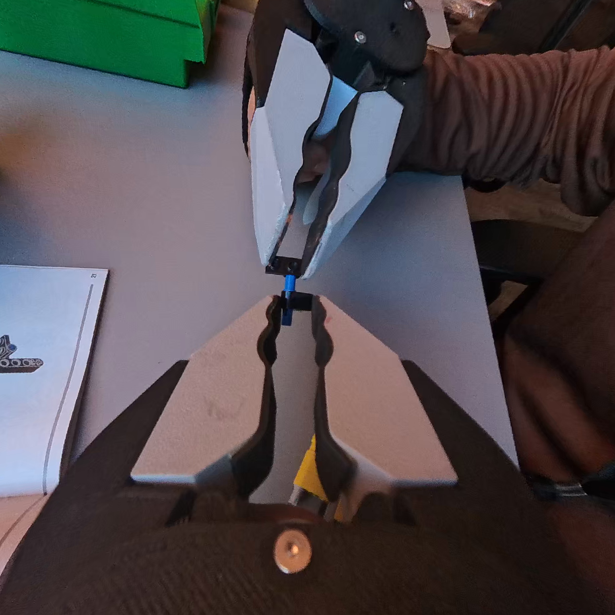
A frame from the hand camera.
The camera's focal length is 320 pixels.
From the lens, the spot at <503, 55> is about 0.301 meters away.
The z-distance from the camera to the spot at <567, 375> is 0.243 meters.
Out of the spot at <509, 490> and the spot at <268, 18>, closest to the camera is the spot at <509, 490>.
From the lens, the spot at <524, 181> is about 0.355 meters away.
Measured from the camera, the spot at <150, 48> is 0.274 meters away.
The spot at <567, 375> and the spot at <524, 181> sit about 0.216 meters from each other.
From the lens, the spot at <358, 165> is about 0.153 meters away.
